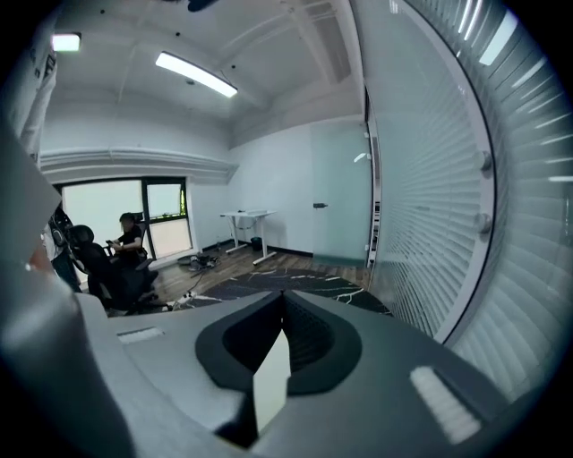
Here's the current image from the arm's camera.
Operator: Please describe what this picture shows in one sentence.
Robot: The picture shows a wide-angle view of an office-like room with a person seated near a window on the left, a white desk by the far wall, glass panels on the right, and a grey device with black parts in the foreground.
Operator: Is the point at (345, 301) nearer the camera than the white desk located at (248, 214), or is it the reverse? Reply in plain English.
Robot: Of the point at (345, 301) and the white desk located at (248, 214), the one in front from the camera's view is the point at (345, 301).
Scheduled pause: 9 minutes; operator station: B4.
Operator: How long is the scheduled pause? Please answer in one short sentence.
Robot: The scheduled pause is 9 minutes.
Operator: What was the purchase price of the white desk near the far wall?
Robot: The price of the desk cannot be determined from the photo.
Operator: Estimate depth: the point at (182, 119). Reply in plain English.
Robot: The point at (182, 119) sits 200 cm from the camera.
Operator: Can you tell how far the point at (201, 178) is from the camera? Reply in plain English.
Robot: From the lens, the point at (201, 178) is about 280 cm away.
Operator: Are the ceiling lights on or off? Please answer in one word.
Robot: On
